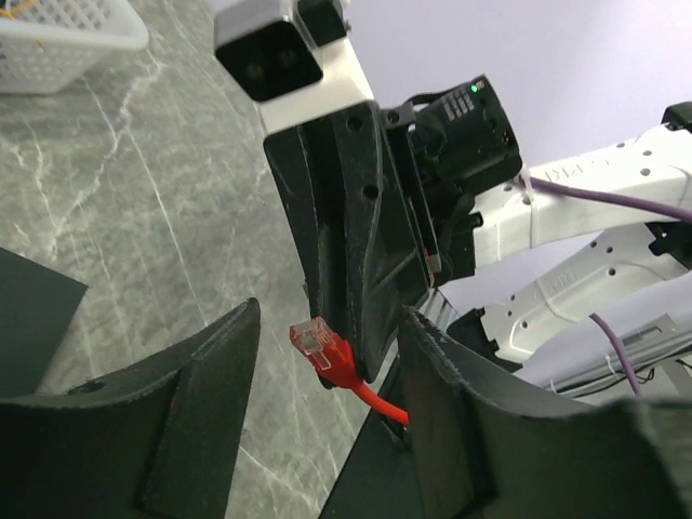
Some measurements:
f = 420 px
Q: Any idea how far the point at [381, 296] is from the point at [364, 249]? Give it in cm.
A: 2.5 cm
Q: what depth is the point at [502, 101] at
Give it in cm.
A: 66.6 cm
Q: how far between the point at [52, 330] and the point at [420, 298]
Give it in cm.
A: 23.2 cm
